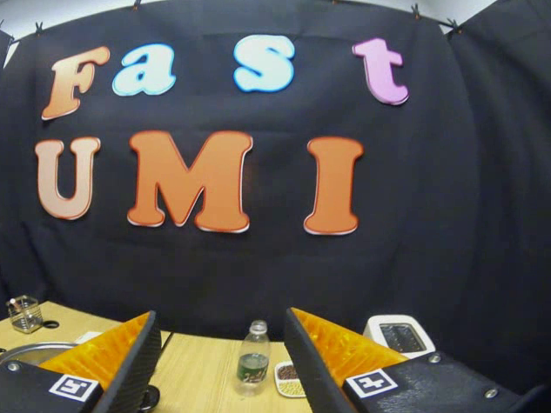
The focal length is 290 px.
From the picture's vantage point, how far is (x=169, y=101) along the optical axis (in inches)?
28.13

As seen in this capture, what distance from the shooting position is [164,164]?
73.4 centimetres

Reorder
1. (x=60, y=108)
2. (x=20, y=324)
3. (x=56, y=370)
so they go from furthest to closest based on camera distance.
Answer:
1. (x=60, y=108)
2. (x=20, y=324)
3. (x=56, y=370)

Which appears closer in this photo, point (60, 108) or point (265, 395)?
point (265, 395)

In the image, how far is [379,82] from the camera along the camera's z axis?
2.483 ft

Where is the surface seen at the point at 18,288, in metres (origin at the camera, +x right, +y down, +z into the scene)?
(-0.941, 0.386, 0.678)

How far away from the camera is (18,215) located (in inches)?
25.73

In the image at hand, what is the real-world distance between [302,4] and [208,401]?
1.29m

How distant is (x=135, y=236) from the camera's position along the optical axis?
2.468 ft

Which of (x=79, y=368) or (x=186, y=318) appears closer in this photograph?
(x=79, y=368)

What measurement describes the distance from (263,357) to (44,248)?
0.80 metres

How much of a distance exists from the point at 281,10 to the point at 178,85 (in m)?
0.47

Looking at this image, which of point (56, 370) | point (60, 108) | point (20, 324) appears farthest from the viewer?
point (60, 108)

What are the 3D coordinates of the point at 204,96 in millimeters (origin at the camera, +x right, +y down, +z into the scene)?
(-193, -364, 731)

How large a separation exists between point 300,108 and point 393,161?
0.33 metres

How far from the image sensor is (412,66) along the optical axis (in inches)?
29.60

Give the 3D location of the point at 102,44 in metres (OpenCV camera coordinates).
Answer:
(-0.548, -0.621, 0.648)

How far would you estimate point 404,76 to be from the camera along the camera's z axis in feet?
2.49

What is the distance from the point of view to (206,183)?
2.479ft

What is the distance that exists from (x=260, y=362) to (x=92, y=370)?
486 mm

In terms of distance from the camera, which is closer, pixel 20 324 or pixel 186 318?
pixel 20 324

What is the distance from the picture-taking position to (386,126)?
2.547 ft

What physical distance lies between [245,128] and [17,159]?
798 mm
